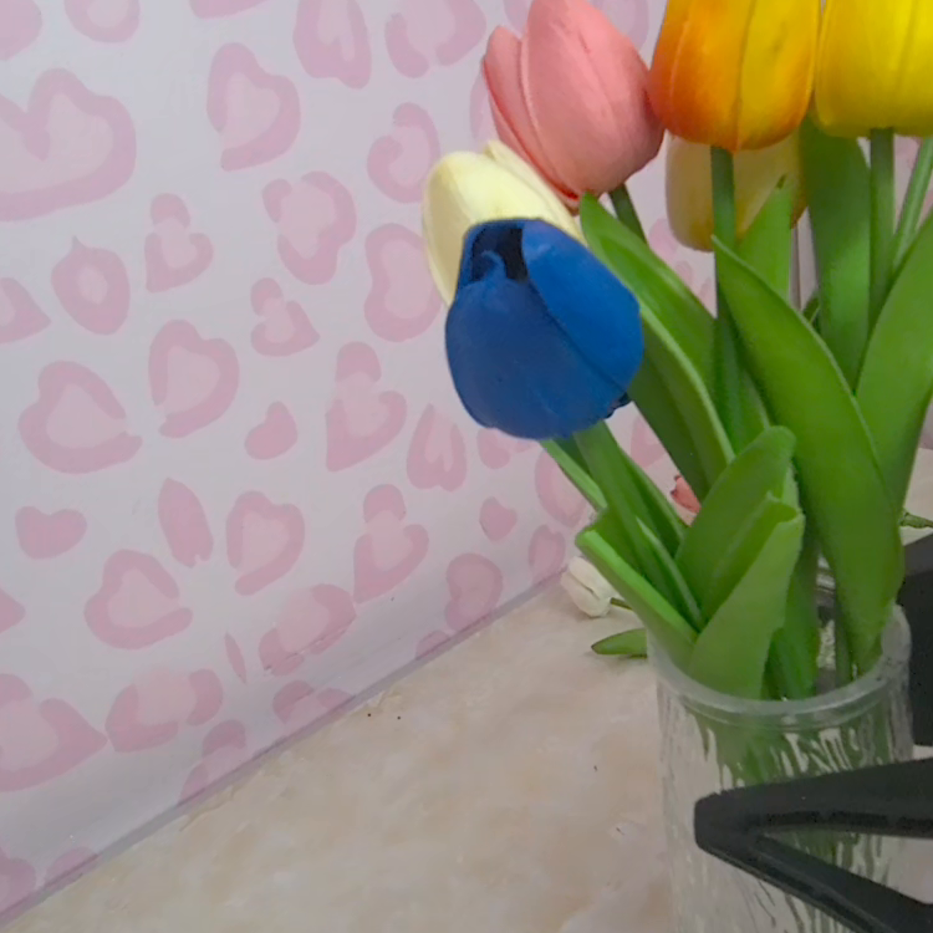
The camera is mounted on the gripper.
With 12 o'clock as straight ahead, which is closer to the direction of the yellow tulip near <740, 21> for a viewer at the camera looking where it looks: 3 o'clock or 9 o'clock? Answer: 3 o'clock
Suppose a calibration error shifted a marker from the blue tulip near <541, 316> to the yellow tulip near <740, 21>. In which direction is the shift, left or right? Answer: right
